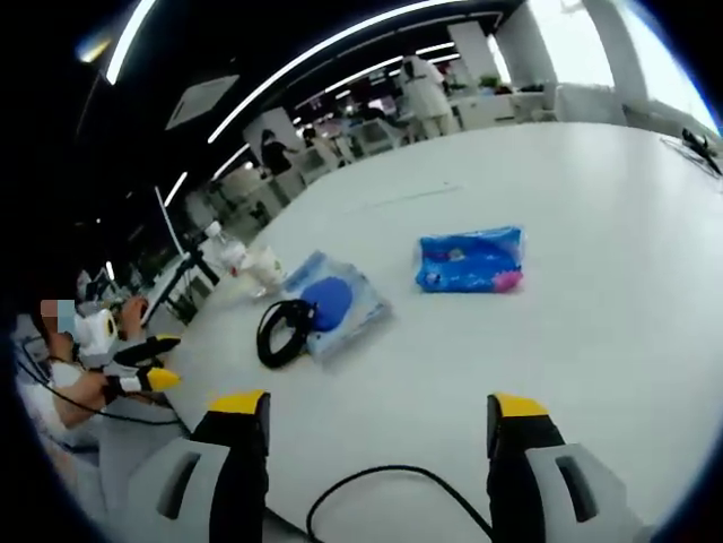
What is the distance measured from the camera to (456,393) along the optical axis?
0.584 feet

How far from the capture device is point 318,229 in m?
0.58

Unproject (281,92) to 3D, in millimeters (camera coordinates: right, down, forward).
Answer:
(-1640, -3409, 3060)

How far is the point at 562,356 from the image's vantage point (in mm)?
151

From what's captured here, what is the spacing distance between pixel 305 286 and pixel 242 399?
309 millimetres

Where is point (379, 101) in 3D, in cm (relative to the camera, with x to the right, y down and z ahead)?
(8.1, -241.6, 253.7)

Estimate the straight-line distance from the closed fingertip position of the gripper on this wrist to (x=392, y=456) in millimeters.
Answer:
93

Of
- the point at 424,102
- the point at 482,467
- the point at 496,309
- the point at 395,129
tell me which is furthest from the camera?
the point at 395,129

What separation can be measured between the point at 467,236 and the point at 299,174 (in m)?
3.37

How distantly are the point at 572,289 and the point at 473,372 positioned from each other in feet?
0.46

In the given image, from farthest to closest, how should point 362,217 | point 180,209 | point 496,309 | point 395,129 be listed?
point 180,209 → point 395,129 → point 362,217 → point 496,309

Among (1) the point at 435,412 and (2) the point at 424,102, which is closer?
(1) the point at 435,412

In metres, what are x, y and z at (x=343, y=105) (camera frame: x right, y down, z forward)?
(-0.415, -2.516, 2.729)

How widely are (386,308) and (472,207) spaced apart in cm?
24.3

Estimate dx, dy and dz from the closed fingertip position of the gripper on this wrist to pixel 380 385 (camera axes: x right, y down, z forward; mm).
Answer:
(-4, 44, 87)

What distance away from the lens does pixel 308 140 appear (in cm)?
247.2

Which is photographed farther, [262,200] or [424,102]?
[262,200]

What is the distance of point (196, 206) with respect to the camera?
3819 mm

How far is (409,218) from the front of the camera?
424mm

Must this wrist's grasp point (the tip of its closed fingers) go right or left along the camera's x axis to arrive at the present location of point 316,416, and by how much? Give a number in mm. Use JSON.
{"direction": "left", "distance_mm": 69}

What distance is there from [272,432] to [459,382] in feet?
0.68

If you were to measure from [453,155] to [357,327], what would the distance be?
1.990 ft

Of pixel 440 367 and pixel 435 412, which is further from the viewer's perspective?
pixel 440 367

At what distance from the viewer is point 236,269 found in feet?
1.34

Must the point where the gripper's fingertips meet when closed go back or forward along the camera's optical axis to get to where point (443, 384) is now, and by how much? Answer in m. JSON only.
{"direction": "forward", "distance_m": 0.062}

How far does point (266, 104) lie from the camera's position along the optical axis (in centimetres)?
317.8

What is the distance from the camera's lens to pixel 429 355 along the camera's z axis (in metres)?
0.22
